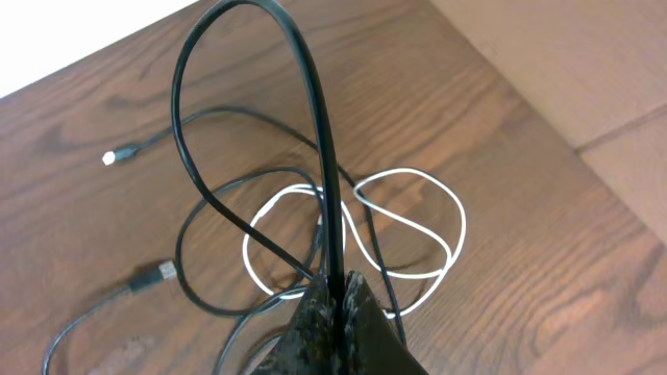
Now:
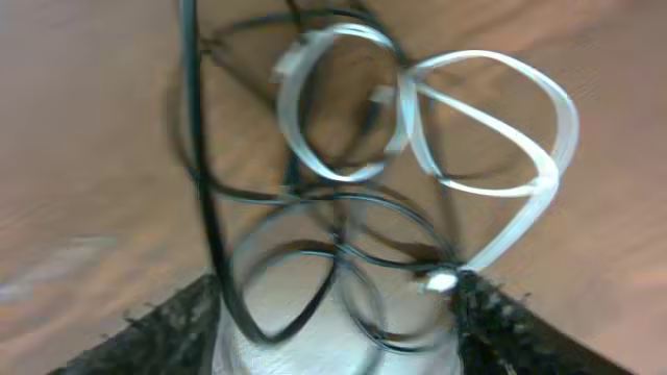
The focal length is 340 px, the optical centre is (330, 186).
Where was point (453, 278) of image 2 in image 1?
hidden
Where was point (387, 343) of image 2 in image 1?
out of view
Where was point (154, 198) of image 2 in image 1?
[184, 302]
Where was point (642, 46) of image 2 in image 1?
[518, 157]
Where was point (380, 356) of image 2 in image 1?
out of view
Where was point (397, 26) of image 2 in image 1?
[350, 160]
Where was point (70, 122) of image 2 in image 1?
[121, 251]
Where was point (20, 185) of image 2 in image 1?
[83, 303]
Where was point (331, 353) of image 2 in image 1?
out of view
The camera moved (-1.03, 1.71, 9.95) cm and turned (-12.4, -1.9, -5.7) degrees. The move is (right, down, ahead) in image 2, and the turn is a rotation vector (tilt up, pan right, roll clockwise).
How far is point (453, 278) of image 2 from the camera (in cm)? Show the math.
In image 1: hidden, so can't triangulate
Depth by eye ≈ 23.7 cm
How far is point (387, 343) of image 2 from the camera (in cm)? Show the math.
In image 1: out of view, so can't triangulate
Depth by eye ≈ 23.2 cm
